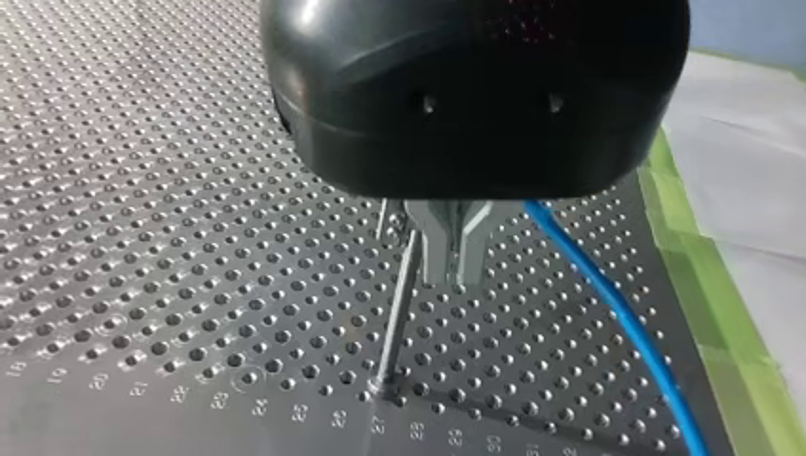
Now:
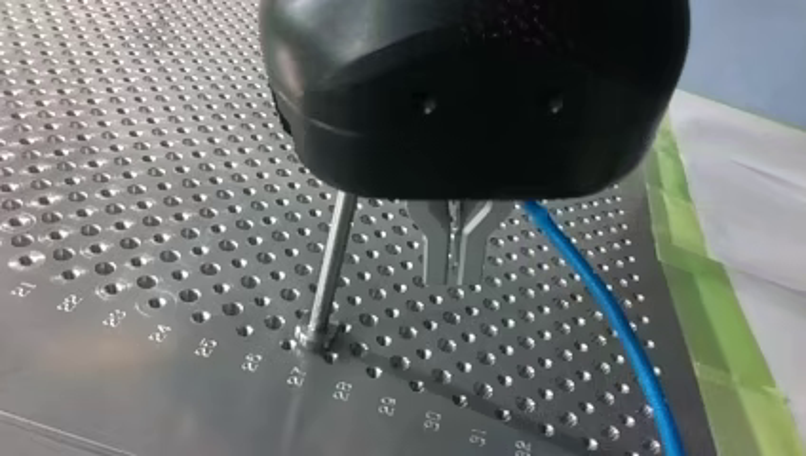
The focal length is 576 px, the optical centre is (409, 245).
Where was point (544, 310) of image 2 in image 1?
[566, 319]
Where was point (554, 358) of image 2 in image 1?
[581, 364]
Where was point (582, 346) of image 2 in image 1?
[603, 348]
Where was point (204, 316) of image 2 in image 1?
[290, 383]
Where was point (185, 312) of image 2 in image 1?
[274, 382]
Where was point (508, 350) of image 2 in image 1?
[543, 365]
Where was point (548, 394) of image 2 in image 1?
[582, 400]
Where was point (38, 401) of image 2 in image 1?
out of view
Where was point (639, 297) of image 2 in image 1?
[645, 289]
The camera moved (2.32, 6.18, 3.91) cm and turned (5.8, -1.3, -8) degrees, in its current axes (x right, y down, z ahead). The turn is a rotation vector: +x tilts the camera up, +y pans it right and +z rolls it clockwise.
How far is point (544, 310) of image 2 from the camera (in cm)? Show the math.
Same point in image 1: (566, 319)
Lens distortion: small
Without the rotation = (566, 319) rotated by (-5.8, 1.3, 8) degrees = (567, 403)
Shift in y = 403 − 310 = 93 px
Pixels from centre = 403 − 245 = 158 px
Depth = (focal length × move down − pixels from centre × move ahead) ÷ shift = (576 × 6.18 − 158 × 3.91) ÷ 93 = (3559.68 − 617.78) ÷ 93 = 2941.9 ÷ 93 = 31.6 cm
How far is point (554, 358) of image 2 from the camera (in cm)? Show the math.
Same point in image 1: (581, 364)
Lens distortion: small
Without the rotation = (581, 364) rotated by (-5.8, 1.3, 8) degrees = (577, 452)
Shift in y = 452 − 358 = 94 px
Pixels from centre = 452 − 245 = 207 px
Depth = (focal length × move down − pixels from centre × move ahead) ÷ shift = (576 × 6.18 − 207 × 3.91) ÷ 94 = (3559.68 − 809.37) ÷ 94 = 2750.31 ÷ 94 = 29.3 cm
